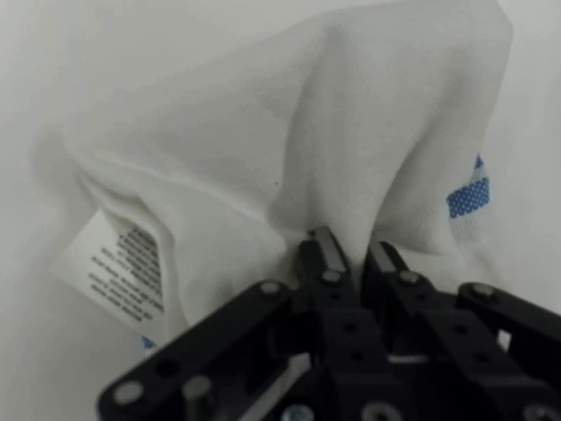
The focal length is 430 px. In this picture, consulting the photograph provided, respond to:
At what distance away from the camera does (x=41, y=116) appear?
0.166m

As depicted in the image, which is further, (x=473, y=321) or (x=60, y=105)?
(x=60, y=105)

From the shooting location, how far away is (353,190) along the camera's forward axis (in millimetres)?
148

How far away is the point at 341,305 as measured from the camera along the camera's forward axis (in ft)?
0.376

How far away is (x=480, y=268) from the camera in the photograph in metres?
0.185

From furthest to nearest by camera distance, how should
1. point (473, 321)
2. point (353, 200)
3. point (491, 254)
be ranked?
point (491, 254) > point (353, 200) > point (473, 321)

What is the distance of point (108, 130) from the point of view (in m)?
0.151

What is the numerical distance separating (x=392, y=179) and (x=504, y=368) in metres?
0.077

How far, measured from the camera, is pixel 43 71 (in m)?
0.165

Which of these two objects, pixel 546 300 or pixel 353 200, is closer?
pixel 353 200

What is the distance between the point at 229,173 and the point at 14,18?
10.2 cm

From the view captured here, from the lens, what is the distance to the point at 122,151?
0.497 feet

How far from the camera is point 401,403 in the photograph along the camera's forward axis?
0.074m

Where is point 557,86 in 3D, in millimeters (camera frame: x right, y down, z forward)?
(121, -54, 192)

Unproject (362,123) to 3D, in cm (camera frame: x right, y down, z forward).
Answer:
(2.7, -2.9, 14.4)

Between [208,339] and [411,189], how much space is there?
9.6 centimetres

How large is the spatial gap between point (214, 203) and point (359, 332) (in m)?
0.080

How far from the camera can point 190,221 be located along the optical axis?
15.3 cm

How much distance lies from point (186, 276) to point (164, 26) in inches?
3.86

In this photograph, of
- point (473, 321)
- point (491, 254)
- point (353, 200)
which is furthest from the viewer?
point (491, 254)

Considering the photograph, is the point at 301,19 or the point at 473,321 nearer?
the point at 473,321

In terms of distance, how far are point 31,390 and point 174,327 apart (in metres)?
0.073

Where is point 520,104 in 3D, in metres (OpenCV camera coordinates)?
(0.104, -0.046, 0.191)
